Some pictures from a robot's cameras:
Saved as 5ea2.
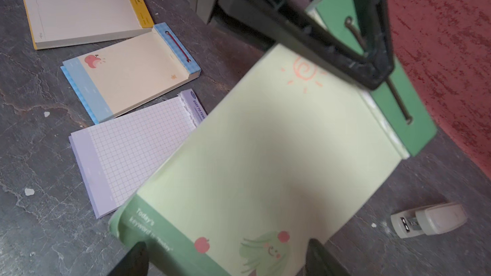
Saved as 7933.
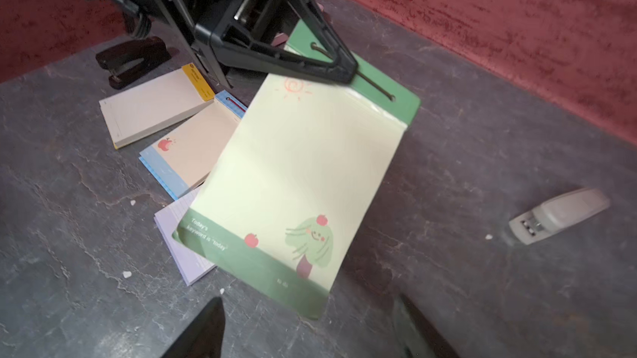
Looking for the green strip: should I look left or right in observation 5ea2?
left
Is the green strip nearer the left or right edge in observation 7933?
left
